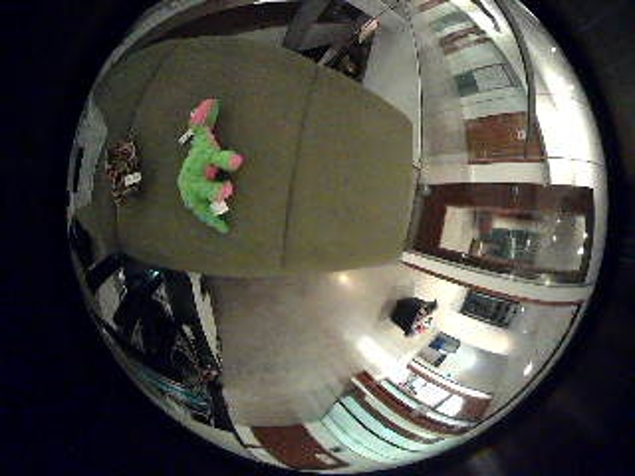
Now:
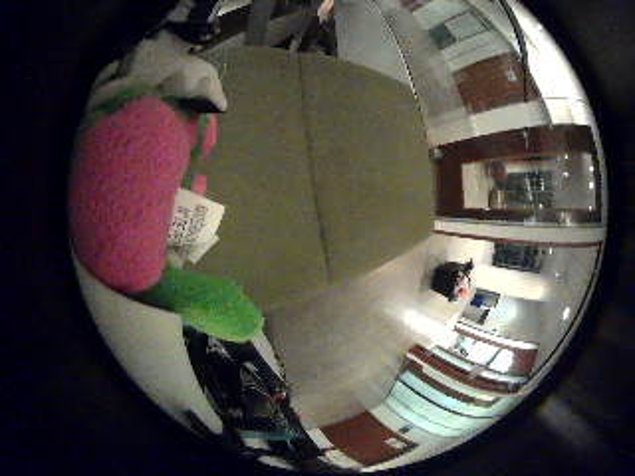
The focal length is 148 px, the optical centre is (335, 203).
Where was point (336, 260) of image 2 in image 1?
[293, 254]
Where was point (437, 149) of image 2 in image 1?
[427, 187]
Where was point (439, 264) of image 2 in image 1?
[403, 297]
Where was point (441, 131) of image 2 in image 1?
[437, 171]
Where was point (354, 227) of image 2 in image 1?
[318, 228]
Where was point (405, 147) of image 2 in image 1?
[389, 173]
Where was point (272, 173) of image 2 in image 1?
[260, 159]
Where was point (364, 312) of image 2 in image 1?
[316, 323]
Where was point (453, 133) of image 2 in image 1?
[448, 175]
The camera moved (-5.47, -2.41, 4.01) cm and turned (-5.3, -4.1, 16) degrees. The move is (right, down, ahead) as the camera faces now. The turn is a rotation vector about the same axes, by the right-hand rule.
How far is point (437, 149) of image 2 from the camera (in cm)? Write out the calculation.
Same point in image 1: (427, 187)
Lens distortion: too large to triangulate
Estimated depth ≈ 136.5 cm
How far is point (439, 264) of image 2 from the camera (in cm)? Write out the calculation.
Same point in image 1: (403, 297)
Lens distortion: too large to triangulate
Estimated depth ≈ 154.0 cm
